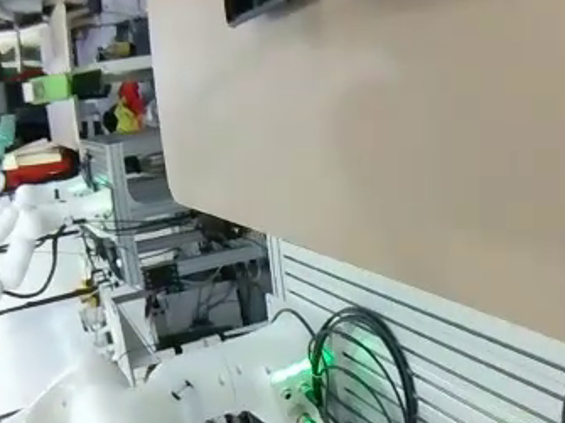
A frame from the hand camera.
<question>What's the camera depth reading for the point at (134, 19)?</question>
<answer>4.03 meters</answer>
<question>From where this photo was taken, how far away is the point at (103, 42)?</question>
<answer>4.41 meters</answer>
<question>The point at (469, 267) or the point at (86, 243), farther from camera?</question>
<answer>The point at (86, 243)</answer>
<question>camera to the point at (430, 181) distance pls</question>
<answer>0.41 meters</answer>
